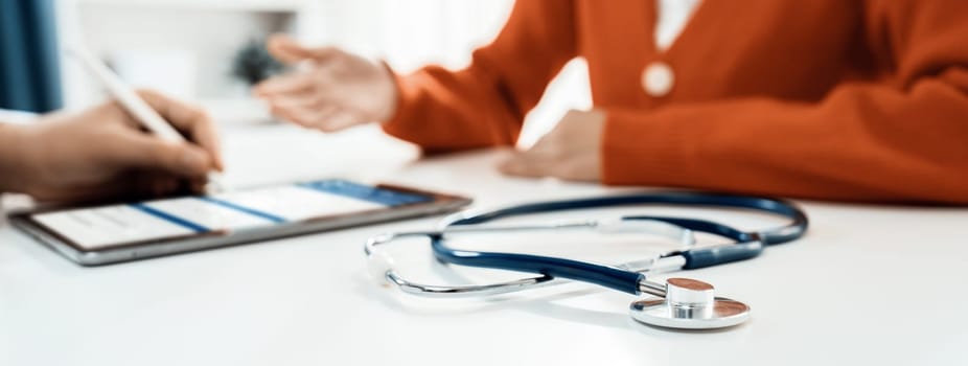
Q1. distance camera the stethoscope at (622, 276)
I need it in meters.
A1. 0.500 m

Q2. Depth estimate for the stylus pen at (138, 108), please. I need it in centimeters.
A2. 80.9 cm

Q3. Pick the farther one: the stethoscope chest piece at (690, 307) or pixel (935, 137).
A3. pixel (935, 137)

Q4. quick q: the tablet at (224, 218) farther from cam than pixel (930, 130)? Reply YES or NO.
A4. NO

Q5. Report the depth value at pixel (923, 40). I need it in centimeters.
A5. 83.6 cm

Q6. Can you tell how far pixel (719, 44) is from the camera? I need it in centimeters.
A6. 99.9 cm

